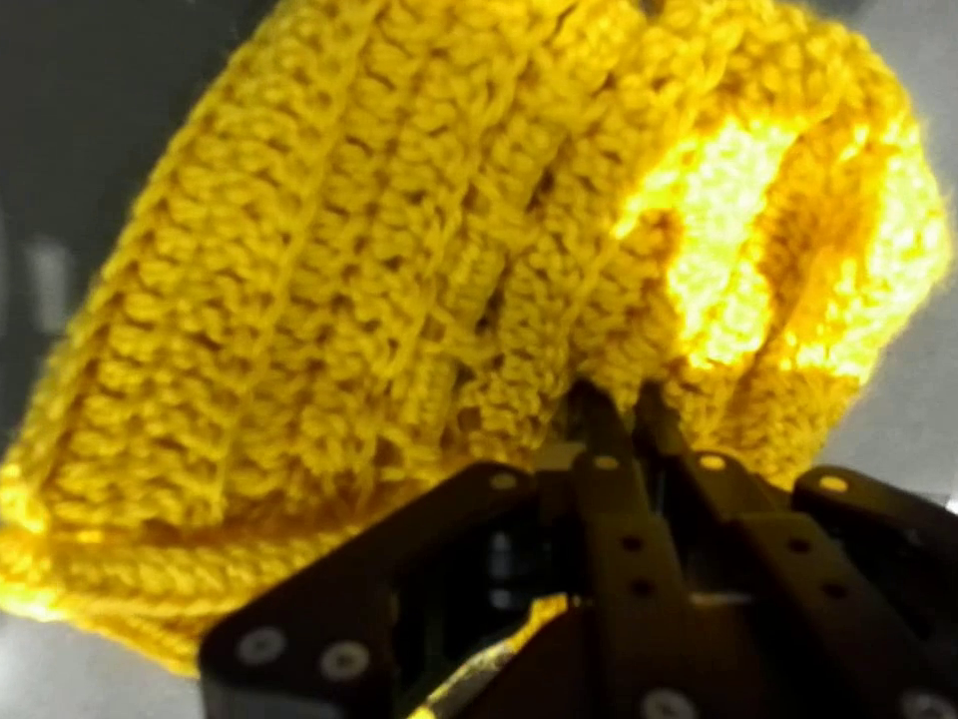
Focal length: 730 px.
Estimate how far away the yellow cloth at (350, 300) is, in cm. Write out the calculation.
Real size ≈ 16.6 cm
Opposite edges: (32, 401), (916, 122)
Apparent size = √((916 - 32)² + (401 - 122)²) = 927 px
Depth = focal length · real size / apparent size = 730 · 16.6 / 927 = 13.1 cm
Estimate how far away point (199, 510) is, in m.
0.132
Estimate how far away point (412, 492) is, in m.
0.141
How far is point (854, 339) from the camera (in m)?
0.148
